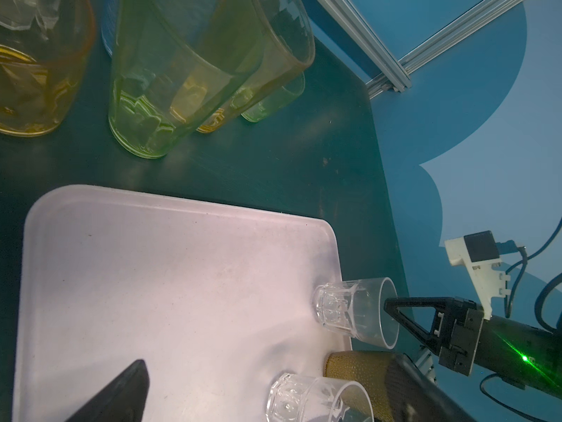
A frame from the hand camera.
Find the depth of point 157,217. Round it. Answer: Depth: 0.22 m.
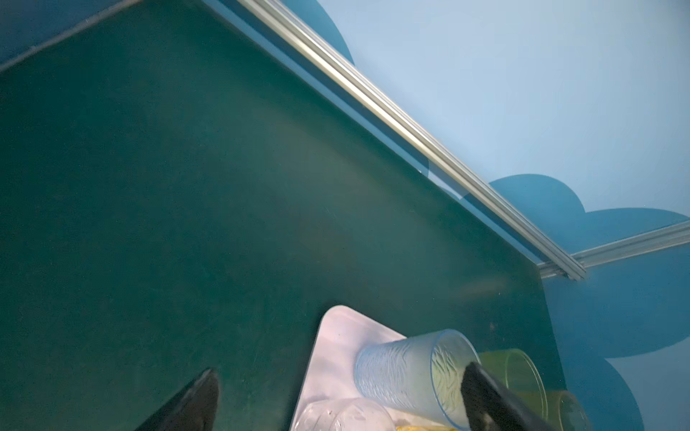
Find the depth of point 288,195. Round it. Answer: Depth: 0.37 m.
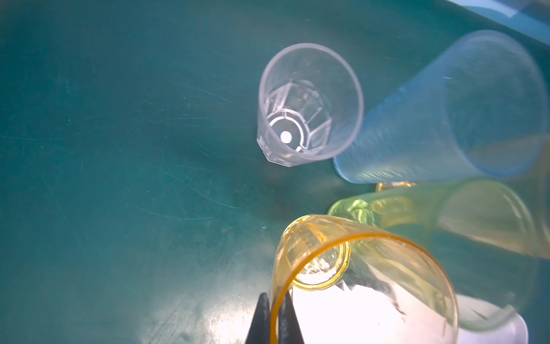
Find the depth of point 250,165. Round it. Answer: Depth: 0.22 m.
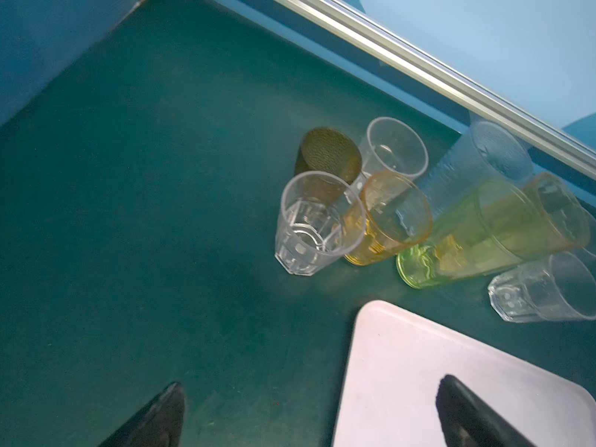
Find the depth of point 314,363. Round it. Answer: Depth: 0.25 m.
